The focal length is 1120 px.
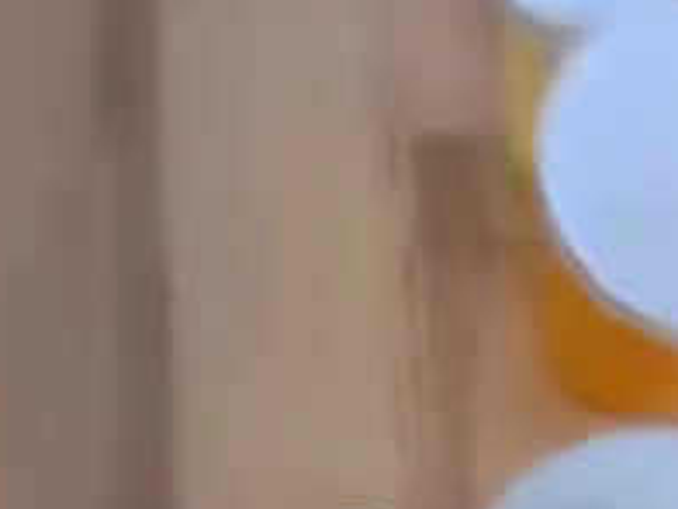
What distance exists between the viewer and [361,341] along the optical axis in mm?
197

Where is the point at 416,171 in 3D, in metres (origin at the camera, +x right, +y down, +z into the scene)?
(0.015, -0.015, 0.206)

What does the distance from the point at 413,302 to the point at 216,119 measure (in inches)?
1.97

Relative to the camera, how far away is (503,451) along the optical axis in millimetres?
188

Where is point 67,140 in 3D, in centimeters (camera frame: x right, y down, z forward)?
(-4.7, -2.0, 21.6)

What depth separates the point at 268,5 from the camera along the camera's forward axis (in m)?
0.221

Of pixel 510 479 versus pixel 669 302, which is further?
pixel 510 479

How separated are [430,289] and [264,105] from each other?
46 mm

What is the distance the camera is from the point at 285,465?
19.2cm

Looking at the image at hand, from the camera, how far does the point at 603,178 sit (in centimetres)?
13.1

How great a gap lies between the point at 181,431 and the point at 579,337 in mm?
70

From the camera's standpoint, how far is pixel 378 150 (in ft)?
0.684

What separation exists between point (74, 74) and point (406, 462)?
9.4cm

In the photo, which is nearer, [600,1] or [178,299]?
[600,1]

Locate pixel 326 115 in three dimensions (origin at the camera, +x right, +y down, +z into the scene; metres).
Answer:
(-0.001, -0.025, 0.212)

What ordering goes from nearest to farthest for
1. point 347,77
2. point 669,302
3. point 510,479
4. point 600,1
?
point 669,302, point 600,1, point 510,479, point 347,77

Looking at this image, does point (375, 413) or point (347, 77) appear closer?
point (375, 413)

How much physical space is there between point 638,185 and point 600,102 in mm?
12

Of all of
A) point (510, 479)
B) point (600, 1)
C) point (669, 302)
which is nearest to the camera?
point (669, 302)

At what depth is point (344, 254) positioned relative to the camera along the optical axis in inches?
7.98

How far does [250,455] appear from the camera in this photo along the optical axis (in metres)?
0.193

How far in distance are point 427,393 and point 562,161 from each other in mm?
70

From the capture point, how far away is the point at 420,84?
0.695 ft
